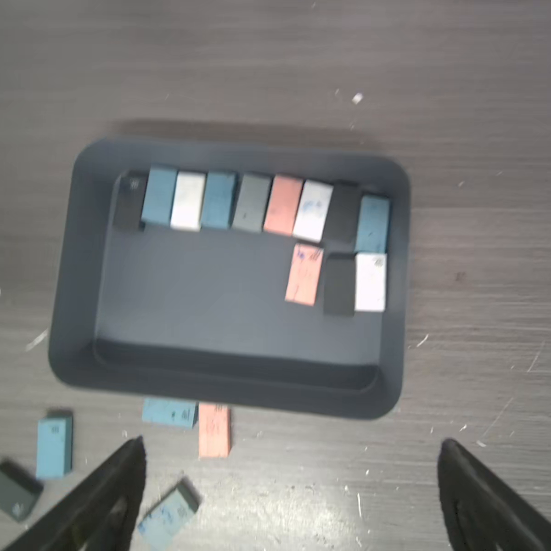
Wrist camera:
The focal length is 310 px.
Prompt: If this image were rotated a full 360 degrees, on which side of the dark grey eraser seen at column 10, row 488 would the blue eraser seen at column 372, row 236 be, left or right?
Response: Right

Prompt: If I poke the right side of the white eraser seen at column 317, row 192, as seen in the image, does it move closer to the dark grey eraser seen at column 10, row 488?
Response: Yes

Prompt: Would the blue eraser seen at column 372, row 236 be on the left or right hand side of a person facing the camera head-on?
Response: Left

